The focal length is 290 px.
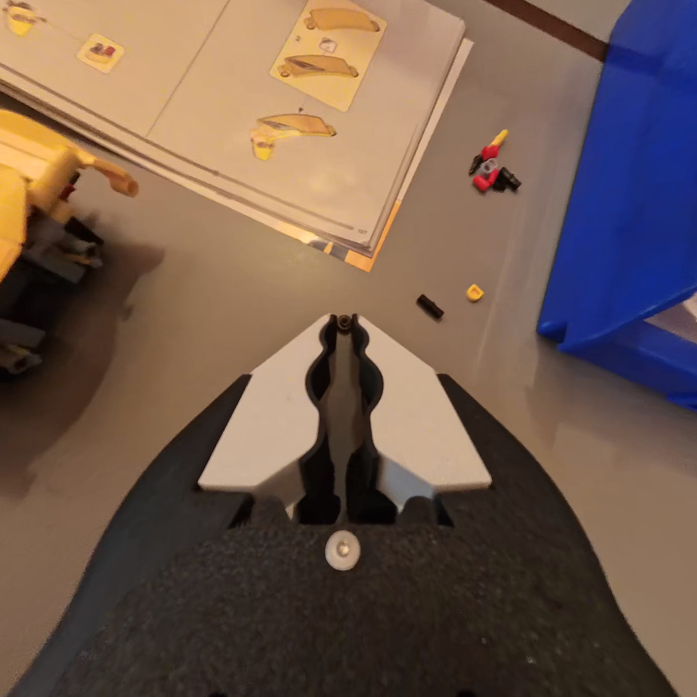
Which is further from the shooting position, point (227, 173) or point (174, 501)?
point (227, 173)

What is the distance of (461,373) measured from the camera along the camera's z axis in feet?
0.52

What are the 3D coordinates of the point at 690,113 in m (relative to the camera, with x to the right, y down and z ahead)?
(0.138, -0.095, 0.118)

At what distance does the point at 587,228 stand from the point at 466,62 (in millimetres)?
145

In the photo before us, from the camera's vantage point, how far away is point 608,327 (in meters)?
0.12

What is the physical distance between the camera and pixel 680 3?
0.15 meters

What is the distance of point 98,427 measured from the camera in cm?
13.1

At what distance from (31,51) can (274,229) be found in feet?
0.47

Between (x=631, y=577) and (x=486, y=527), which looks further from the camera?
(x=631, y=577)

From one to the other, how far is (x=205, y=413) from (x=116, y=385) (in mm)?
86

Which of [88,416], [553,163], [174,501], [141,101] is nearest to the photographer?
[174,501]

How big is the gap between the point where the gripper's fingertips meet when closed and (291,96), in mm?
140

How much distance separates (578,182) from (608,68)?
10.0 centimetres

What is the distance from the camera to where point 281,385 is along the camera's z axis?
0.09 metres

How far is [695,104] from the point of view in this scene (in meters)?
0.12

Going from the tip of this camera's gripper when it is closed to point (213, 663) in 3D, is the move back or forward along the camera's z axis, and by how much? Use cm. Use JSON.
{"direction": "back", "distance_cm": 11.4}

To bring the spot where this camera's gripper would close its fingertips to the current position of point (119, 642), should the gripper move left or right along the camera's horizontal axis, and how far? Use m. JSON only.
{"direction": "left", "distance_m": 0.031}

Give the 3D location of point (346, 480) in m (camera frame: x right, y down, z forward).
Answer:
(-0.001, 0.063, 0.141)

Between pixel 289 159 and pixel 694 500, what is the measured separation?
0.30 meters

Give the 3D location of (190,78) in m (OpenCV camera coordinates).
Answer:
(-0.088, -0.151, 0.164)

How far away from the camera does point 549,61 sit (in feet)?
0.69

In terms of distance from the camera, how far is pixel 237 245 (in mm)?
155

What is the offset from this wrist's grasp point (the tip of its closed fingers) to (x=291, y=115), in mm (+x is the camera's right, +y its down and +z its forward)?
(-33, -121, 19)

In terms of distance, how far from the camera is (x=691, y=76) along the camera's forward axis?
0.409 feet

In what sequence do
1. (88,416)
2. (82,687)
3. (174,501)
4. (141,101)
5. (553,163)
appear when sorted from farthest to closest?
(553,163) → (141,101) → (88,416) → (174,501) → (82,687)

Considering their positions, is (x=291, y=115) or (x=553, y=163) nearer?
(x=291, y=115)

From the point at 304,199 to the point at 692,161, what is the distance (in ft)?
0.53
